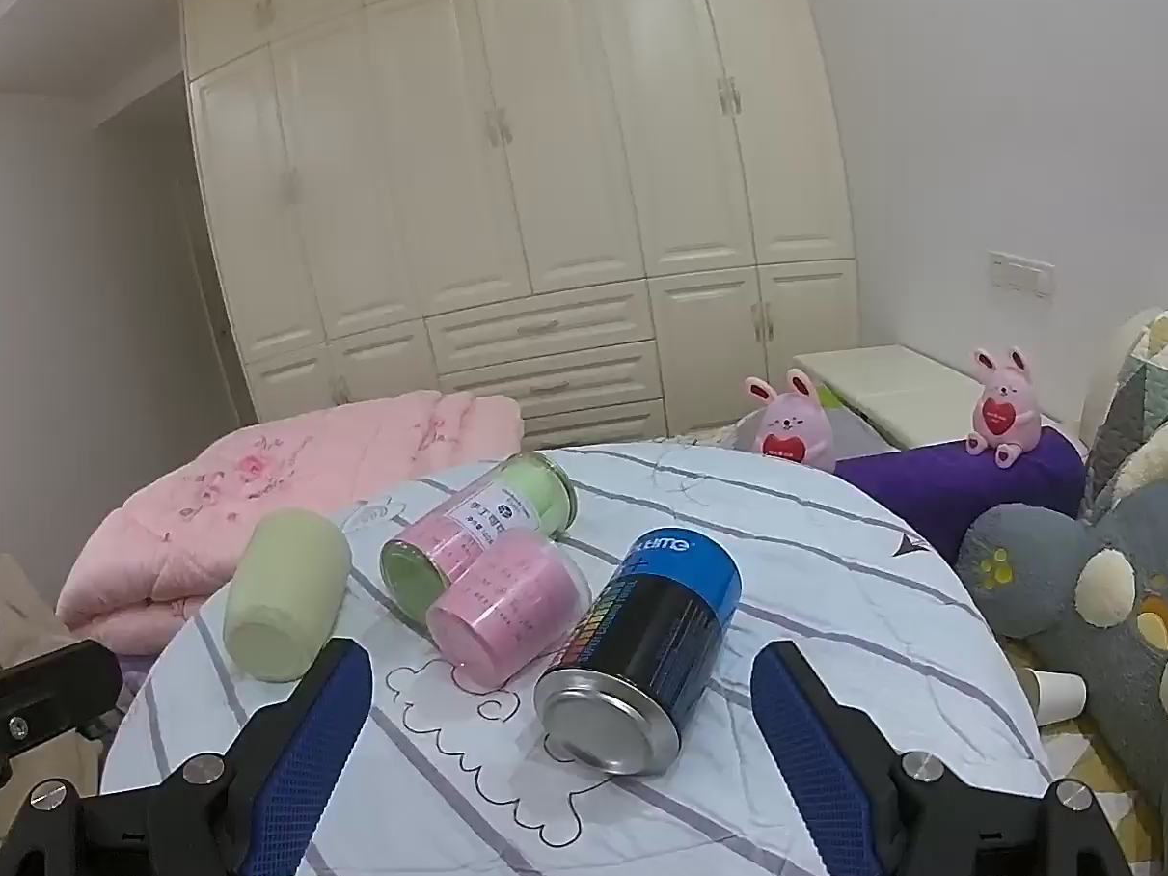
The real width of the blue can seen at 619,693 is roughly 6.0cm.
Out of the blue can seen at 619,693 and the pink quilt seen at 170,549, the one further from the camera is the pink quilt.
